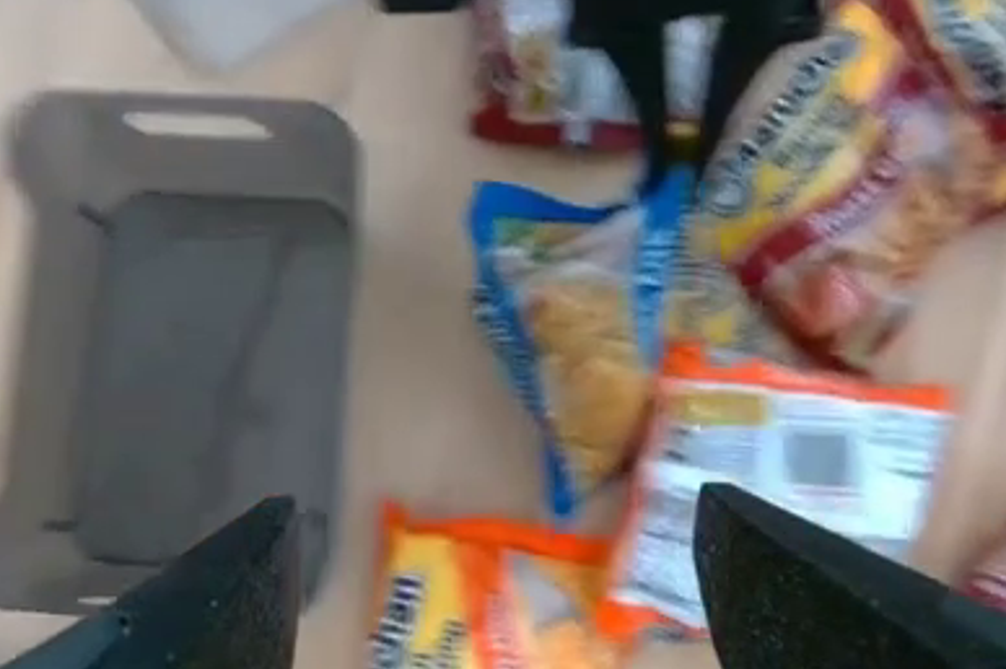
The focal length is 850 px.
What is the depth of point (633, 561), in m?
0.337
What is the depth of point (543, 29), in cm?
36.4
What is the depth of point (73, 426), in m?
0.390
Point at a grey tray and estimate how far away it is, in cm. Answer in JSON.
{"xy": [193, 190], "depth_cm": 40.0}
